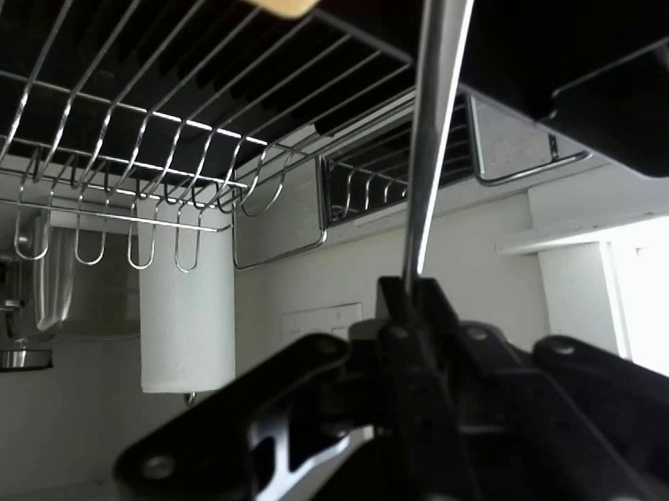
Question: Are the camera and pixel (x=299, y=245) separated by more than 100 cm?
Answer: no

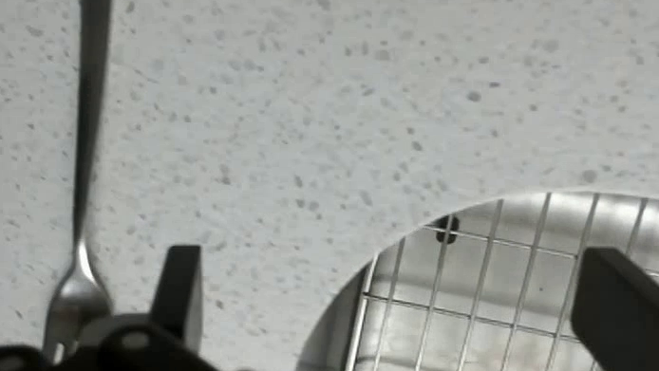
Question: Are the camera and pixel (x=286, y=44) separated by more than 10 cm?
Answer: yes

